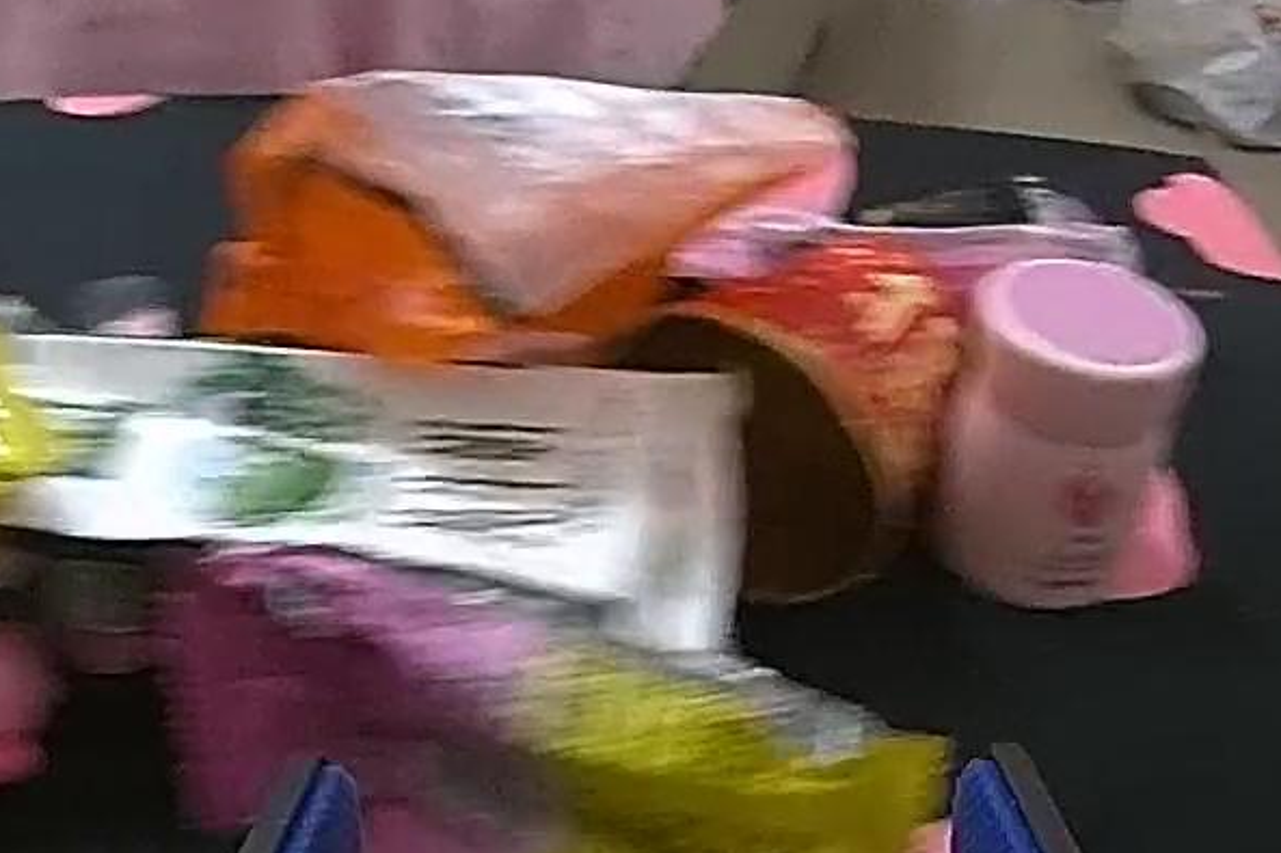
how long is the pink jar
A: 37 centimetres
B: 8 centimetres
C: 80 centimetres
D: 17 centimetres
B

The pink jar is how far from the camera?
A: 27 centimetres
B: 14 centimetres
A

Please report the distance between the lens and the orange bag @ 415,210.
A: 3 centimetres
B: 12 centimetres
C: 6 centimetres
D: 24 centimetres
D

